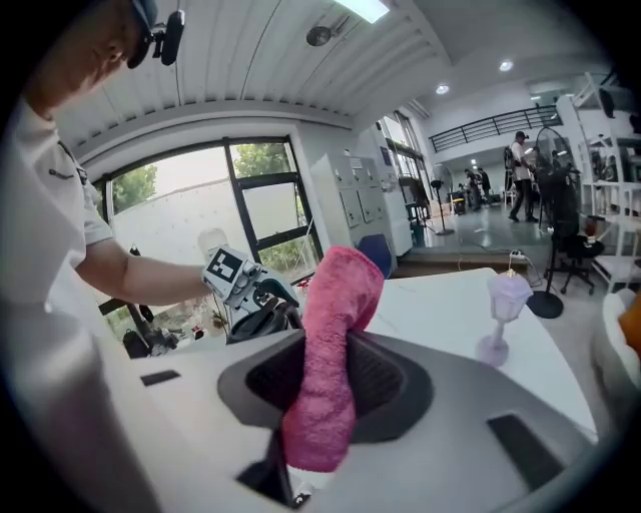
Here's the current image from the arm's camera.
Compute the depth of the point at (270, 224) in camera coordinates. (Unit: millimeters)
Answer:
About 1929 millimeters.
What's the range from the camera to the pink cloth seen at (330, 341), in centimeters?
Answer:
Approximately 8.6 centimeters.
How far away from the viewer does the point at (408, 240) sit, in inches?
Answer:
I'd estimate 93.2 inches.
